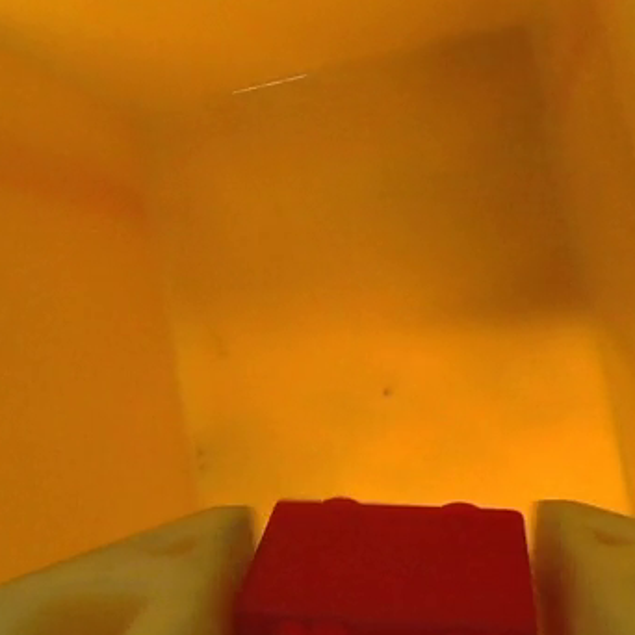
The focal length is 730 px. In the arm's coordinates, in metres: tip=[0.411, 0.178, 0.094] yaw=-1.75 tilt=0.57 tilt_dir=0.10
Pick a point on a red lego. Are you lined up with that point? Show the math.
Red lego: pixel (370, 606)
Spot straight below the gripper: (395, 537)
Error right in the image ~ 0.000 m
Error up in the image ~ -0.002 m
Image right, in the arm's axes = (cos(yaw), sin(yaw)) = (cos(-1.75), sin(-1.75)) = (-0.178, -0.984)
Image up, in the arm's axes = (-sin(yaw), cos(yaw)) = (0.984, -0.178)
Move = error right * image right + error up * image up = 0.000 * (-0.178, -0.984) + (-0.002) * (0.984, -0.178) = (-0.002, 0.000) m
Target = tip + move = (0.411, 0.178) + (-0.002, 0.000) = (0.409, 0.178) m
Length of the move = sqrt((-0.002)**2 + 0.000**2) = 0.002 m
Lined up (within 0.02 m)? 0.002 < 0.02, so yes
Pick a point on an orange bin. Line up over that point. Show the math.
Orange bin: pixel (292, 164)
Spot straight below the gripper: (395, 537)
Error right in the image ~ -0.036 m
Error up in the image ~ 0.068 m
Image right, in the arm's axes = (cos(yaw), sin(yaw)) = (cos(-1.75), sin(-1.75)) = (-0.178, -0.984)
Image up, in the arm's axes = (-sin(yaw), cos(yaw)) = (0.984, -0.178)
Move = error right * image right + error up * image up = -0.036 * (-0.178, -0.984) + 0.068 * (0.984, -0.178) = (0.073, 0.023) m
Target = tip + move = (0.411, 0.178) + (0.073, 0.023) = (0.484, 0.201) m
Length of the move = sqrt(0.073**2 + 0.023**2) = 0.077 m
Lined up before the move (within 0.02 m)? 0.077 >= 0.02, so no
